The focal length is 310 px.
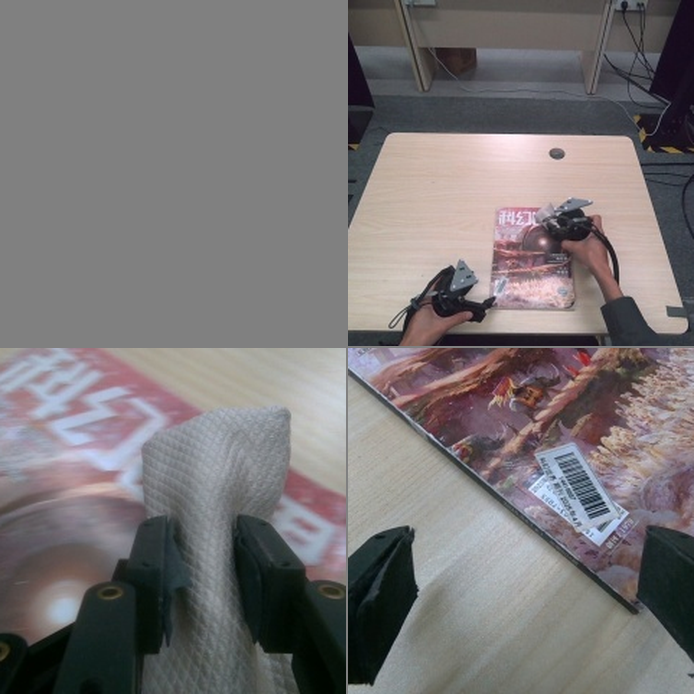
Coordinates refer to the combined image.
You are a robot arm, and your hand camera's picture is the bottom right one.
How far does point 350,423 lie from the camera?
0.146 meters

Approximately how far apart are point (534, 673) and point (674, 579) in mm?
54

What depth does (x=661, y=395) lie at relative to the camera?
15.7 cm

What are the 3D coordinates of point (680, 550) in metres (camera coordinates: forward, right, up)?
(0.077, 0.038, -0.007)

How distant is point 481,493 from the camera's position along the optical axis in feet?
0.434

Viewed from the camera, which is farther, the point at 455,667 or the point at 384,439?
the point at 384,439

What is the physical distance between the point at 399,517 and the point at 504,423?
0.062m

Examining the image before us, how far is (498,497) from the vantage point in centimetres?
12.7

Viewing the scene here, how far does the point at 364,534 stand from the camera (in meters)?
0.120

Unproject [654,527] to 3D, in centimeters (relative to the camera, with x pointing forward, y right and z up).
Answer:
(9.0, 3.7, -0.2)

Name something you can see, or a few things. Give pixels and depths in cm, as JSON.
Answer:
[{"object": "white barcode sticker", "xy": [578, 490], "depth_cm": 12.8}]

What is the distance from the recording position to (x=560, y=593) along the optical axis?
0.115 metres

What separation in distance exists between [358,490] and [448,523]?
43 mm

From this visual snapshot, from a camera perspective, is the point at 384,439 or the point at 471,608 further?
the point at 384,439

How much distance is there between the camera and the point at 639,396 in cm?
15.5

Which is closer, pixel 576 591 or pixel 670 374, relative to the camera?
pixel 576 591

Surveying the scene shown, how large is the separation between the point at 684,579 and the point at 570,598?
0.152 feet

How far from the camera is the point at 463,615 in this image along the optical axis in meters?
0.109
